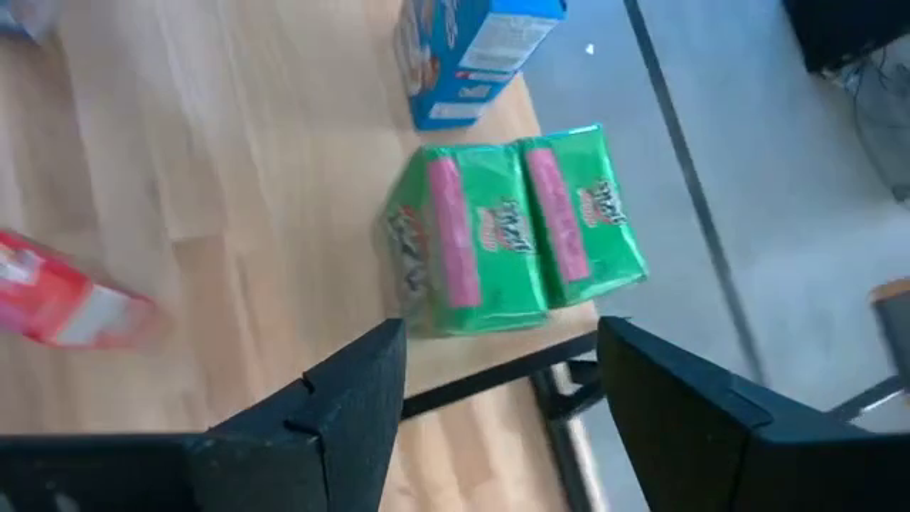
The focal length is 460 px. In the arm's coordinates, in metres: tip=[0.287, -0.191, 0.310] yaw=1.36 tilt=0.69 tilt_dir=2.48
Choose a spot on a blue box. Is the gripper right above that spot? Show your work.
Blue box: pixel (465, 40)
Spot straight below the gripper: (350, 362)
Gap right in the picture ~ 0.016 m
Gap up in the picture ~ 0.145 m
Picture right, in the arm's axes = (cos(yaw), sin(yaw)) = (cos(1.36), sin(1.36)) = (0.209, 0.978)
Picture up, in the arm's axes = (-sin(yaw), cos(yaw)) = (-0.978, 0.209)
Move = gap right * picture right + gap up * picture up = 0.016 * (0.209, 0.978) + 0.145 * (-0.978, 0.209) = (-0.138, 0.046) m
Goal = tip + move = (0.287, -0.191) + (-0.138, 0.046) = (0.149, -0.145) m
Length of the move = sqrt((-0.138)**2 + 0.046**2) = 0.145 m
Lined up (within 0.02 m)? 0.145 >= 0.02, so no
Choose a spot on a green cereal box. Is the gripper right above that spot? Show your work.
Green cereal box: pixel (457, 208)
Spot straight below the gripper: (350, 362)
Gap right in the picture ~ 0.004 m
Gap up in the picture ~ 0.049 m
Picture right, in the arm's axes = (cos(yaw), sin(yaw)) = (cos(1.36), sin(1.36)) = (0.209, 0.978)
Picture up, in the arm's axes = (-sin(yaw), cos(yaw)) = (-0.978, 0.209)
Move = gap right * picture right + gap up * picture up = 0.004 * (0.209, 0.978) + 0.049 * (-0.978, 0.209) = (-0.047, 0.014) m
Goal = tip + move = (0.287, -0.191) + (-0.047, 0.014) = (0.240, -0.177) m
Length of the move = sqrt((-0.047)**2 + 0.014**2) = 0.049 m
Lined up (within 0.02 m)? 0.049 >= 0.02, so no
